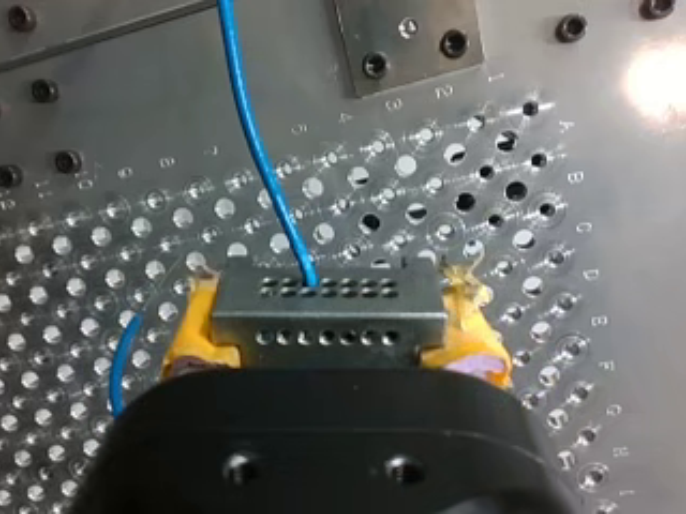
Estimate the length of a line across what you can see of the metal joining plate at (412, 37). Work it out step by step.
True span ≈ 5.2 cm
Edge pixels: (346, 49), (476, 22)
Span in the image = sqrt((476 - 346)^2 + (49 - 22)^2) = 133 px
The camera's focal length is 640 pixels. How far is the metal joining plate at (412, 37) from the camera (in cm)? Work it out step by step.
Distance = focal length * true span / span in the image = 640 * 5.2 / 133 = 25.0 cm
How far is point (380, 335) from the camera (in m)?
0.12
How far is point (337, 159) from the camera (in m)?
0.28
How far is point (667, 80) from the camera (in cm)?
25.5
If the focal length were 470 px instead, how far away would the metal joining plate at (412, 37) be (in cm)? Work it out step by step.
Distance = focal length * true span / span in the image = 470 * 5.2 / 133 = 18.4 cm
